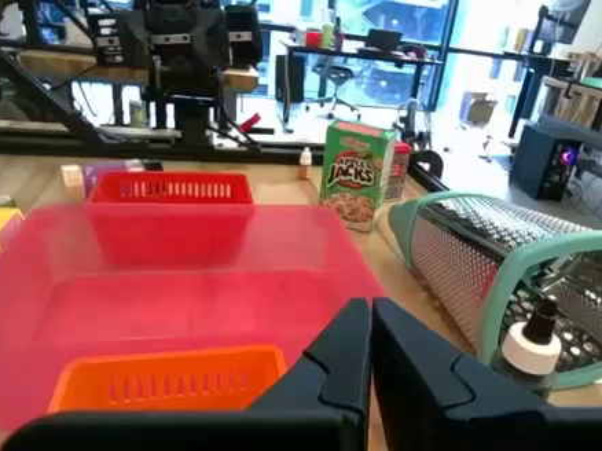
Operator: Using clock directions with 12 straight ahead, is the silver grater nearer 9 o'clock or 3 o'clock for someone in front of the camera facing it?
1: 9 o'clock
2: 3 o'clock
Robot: 1
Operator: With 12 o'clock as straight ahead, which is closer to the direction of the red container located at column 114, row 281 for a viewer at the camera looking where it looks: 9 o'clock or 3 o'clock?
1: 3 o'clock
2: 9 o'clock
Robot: 2
